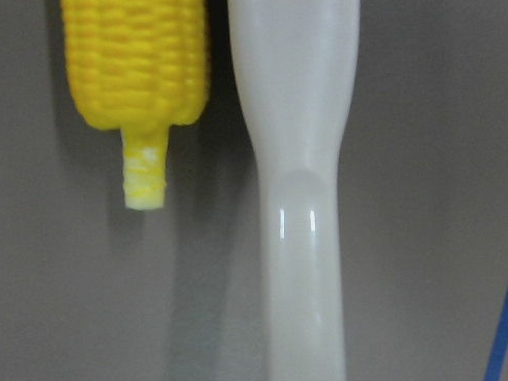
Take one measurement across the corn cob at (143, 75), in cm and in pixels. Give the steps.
Real span ≈ 4.7 cm
Endpoints: (69, 79), (208, 72)
Span in pixels = √((208 - 69)² + (79 - 72)²) = 139 px
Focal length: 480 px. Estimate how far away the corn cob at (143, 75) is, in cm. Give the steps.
Distance = focal length · real span / span in pixels = 480 · 4.7 / 139 = 16.2 cm
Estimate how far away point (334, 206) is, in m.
0.130
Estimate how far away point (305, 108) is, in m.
0.125
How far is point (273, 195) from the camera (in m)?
0.127
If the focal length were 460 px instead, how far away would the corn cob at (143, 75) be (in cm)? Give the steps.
Distance = focal length · real span / span in pixels = 460 · 4.7 / 139 = 15.6 cm
